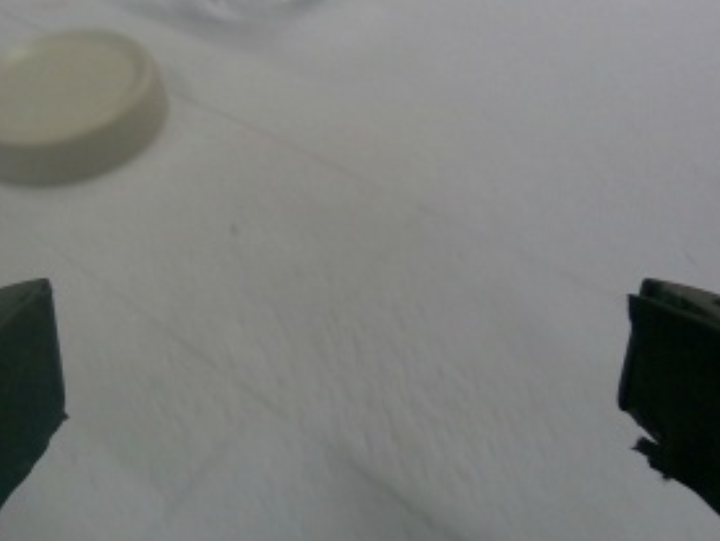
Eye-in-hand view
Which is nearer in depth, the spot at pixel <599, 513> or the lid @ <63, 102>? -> spot at pixel <599, 513>
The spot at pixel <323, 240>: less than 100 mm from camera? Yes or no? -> no
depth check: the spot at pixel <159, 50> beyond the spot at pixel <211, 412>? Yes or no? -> yes
